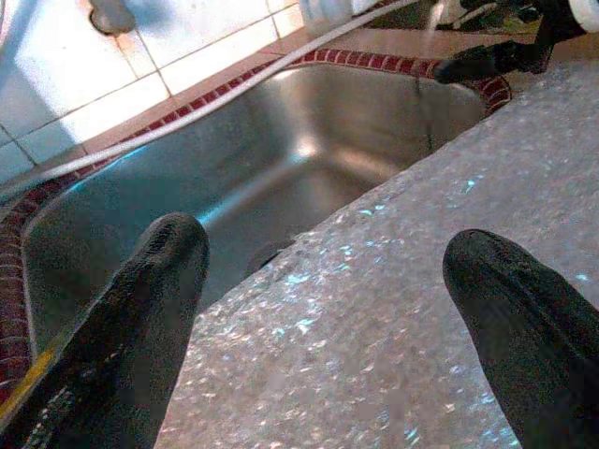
Q: Which sits further from the lens, point column 567, row 286 or point column 536, row 45?
A: Point column 536, row 45.
Q: Which sits further from the lens, point column 116, row 15 or point column 524, row 317?
A: Point column 116, row 15.
Q: Which sits further from the lens, point column 279, row 294 or point column 350, row 367?
A: Point column 279, row 294.
Q: how far away is point column 279, row 294 from point column 116, row 15
A: 38.2cm.
Q: For this image, determine the depth of point column 505, row 314.
A: 7.5cm.
